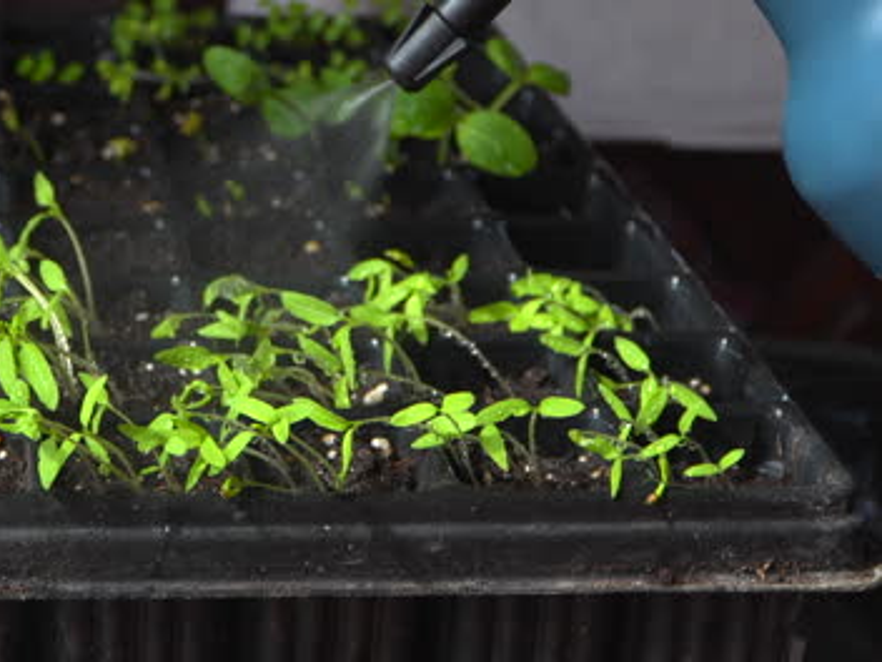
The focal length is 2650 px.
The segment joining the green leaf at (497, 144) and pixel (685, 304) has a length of 9.1 cm.
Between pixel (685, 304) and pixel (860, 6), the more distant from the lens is pixel (685, 304).
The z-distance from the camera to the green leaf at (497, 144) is 84.2 cm.
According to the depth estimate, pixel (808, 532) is 67.0 cm from the camera.
